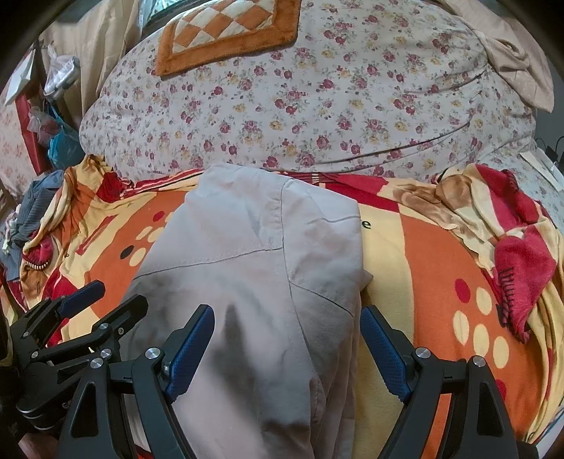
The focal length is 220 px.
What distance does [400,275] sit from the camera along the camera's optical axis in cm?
22.2

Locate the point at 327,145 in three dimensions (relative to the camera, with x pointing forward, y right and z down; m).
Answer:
(0.394, 0.086, -0.210)

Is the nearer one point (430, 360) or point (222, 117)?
point (430, 360)

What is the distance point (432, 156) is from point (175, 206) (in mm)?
547

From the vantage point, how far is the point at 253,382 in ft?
0.34

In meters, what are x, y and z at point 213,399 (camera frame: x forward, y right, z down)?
(0.097, -0.040, 0.084)

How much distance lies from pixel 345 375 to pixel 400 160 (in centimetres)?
41.4

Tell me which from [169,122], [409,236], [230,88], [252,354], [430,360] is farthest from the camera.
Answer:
[169,122]

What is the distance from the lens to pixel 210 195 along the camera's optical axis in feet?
0.72

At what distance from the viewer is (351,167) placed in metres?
0.40

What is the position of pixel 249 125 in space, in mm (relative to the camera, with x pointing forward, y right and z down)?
(411, -75, -270)

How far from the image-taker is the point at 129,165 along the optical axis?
509mm

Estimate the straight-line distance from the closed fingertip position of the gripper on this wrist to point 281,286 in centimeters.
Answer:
1.9

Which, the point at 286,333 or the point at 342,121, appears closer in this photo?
the point at 286,333

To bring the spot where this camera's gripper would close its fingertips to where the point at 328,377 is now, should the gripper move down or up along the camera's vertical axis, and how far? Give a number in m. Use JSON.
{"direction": "down", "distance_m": 0.036}

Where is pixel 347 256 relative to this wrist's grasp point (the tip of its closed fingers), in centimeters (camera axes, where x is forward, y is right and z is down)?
(3.3, 4.7, -3.2)

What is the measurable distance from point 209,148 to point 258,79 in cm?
20.1

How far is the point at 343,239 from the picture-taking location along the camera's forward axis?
0.554ft

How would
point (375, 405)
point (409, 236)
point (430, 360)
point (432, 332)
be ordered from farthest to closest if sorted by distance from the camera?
point (409, 236) > point (432, 332) > point (375, 405) > point (430, 360)

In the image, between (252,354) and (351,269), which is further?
(351,269)

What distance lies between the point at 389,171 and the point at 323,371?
0.41 metres

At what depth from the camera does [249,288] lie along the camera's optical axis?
146mm

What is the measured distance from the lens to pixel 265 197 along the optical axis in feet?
0.62

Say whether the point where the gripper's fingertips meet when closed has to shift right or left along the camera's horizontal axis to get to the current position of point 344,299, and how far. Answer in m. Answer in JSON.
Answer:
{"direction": "right", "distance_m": 0.039}

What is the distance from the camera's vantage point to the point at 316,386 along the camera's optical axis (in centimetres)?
10.0

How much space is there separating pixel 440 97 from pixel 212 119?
536 millimetres

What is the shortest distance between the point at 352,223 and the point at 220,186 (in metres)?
0.14
